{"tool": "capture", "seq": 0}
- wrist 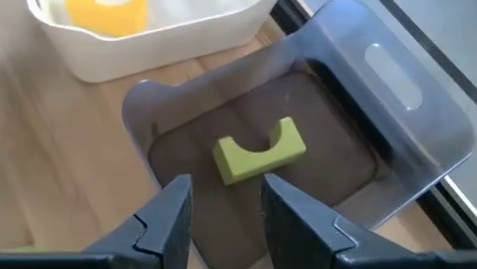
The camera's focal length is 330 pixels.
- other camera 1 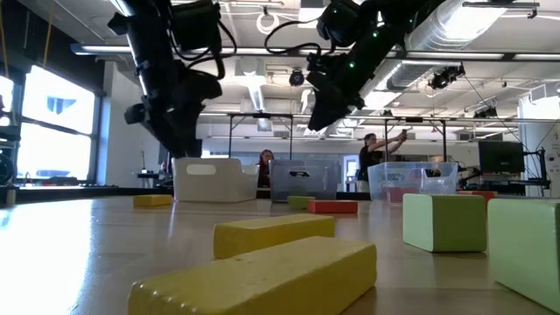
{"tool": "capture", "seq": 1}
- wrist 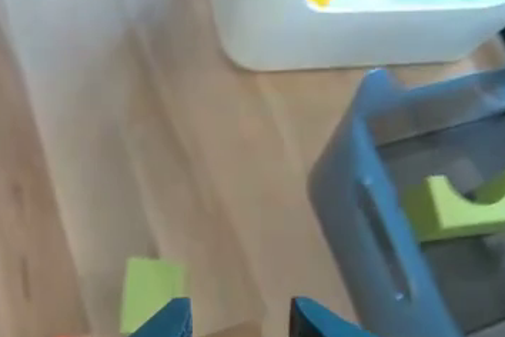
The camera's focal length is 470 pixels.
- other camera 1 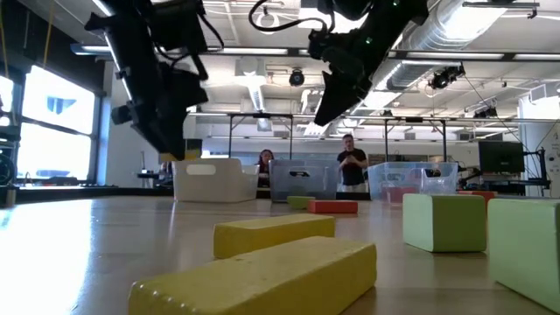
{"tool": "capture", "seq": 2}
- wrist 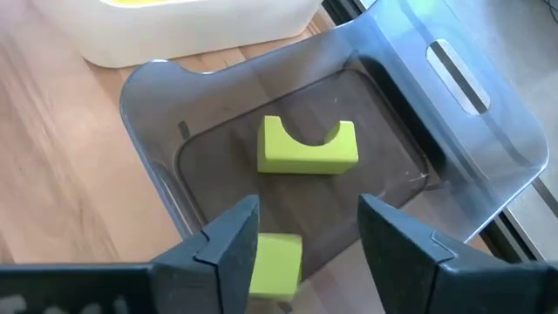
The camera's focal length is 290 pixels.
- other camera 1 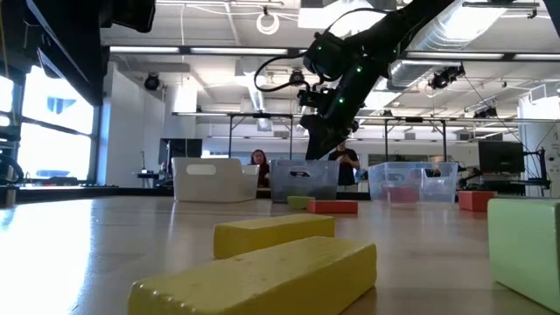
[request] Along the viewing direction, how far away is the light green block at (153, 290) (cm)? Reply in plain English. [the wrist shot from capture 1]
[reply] The light green block at (153, 290) has a depth from the camera of 22.4 centimeters.
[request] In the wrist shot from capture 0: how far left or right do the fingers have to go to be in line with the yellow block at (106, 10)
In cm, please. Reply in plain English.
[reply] Centering the tool tip on the yellow block at (106, 10) calls for a sideways translation of 8.8 centimeters left.
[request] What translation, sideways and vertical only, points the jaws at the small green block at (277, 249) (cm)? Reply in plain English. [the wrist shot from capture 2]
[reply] Lining the jaws up with the small green block at (277, 249) requires a translation of 1.4 centimeters left and 4.5 centimeters down.
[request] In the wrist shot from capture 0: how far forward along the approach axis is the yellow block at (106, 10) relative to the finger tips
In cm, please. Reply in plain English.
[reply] The remaining forward travel before the fingers are even with the yellow block at (106, 10) is 19.4 centimeters.
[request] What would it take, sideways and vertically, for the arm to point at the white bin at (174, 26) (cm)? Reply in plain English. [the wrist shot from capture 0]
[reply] The gripper is lined up with the white bin at (174, 26) once it moves 2.9 centimeters left and 4.5 centimeters up.
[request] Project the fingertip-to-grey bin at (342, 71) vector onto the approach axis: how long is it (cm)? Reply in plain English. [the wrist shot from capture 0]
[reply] The fingertips would draw even with the grey bin at (342, 71) after a forward move of 18.4 centimeters.
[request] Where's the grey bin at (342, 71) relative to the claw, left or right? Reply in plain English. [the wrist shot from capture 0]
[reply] To grasp the grey bin at (342, 71), the jaws have to slide right.
